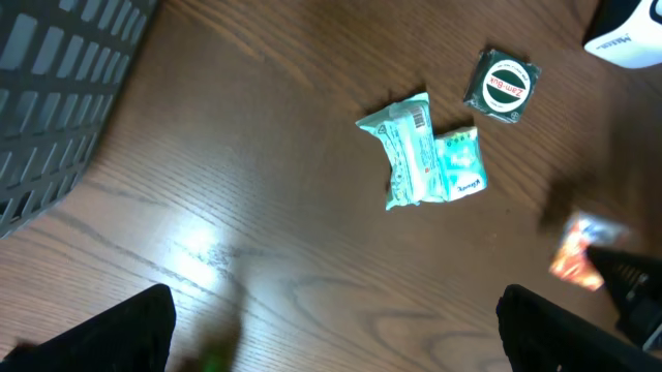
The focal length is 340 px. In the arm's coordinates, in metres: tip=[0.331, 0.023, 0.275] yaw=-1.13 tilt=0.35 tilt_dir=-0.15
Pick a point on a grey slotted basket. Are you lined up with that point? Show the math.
Grey slotted basket: pixel (69, 39)
Where the gripper would land: (281, 174)
Offset right in the image ≈ -0.131 m
Offset up in the image ≈ 0.102 m
Image right, in the arm's axes = (cos(yaw), sin(yaw)) = (cos(-1.13), sin(-1.13)) = (0.427, -0.904)
Image up, in the arm's axes = (-sin(yaw), cos(yaw)) = (0.904, 0.427)
Move = offset right × image right + offset up × image up = -0.131 × (0.427, -0.904) + 0.102 × (0.904, 0.427) = (0.036, 0.162) m
Target = tip + move = (0.331, 0.023) + (0.036, 0.162) = (0.367, 0.185) m
Length of the move = √(0.036² + 0.162²) = 0.166 m
Lined up (within 0.02 m)? 0.166 ≥ 0.02, so no
